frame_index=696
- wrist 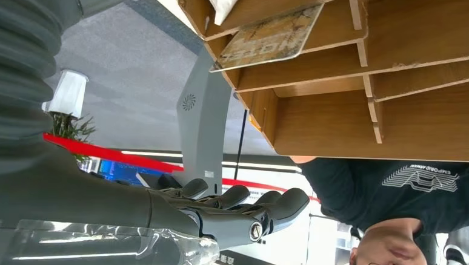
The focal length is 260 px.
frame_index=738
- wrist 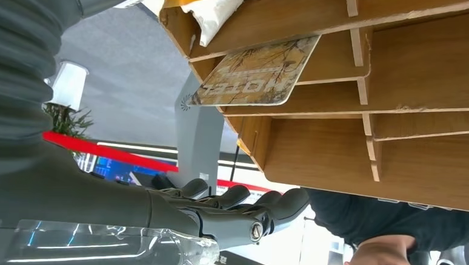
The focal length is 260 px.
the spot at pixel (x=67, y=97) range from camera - 2603 mm.
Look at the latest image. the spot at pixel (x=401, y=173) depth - 195 mm.
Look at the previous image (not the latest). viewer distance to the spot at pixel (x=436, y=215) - 777 mm.
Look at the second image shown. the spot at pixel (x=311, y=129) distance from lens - 243 mm.
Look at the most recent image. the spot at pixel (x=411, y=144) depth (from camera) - 198 mm.
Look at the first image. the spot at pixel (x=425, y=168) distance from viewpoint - 743 mm.
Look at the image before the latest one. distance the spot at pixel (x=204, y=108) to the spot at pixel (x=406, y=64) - 1221 mm.
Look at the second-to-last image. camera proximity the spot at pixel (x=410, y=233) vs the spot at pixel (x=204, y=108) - The spot at pixel (x=410, y=233).
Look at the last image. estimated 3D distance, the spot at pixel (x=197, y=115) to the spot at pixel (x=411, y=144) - 1163 mm.
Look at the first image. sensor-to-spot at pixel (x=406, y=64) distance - 154 mm.
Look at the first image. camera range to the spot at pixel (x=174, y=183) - 1257 mm.
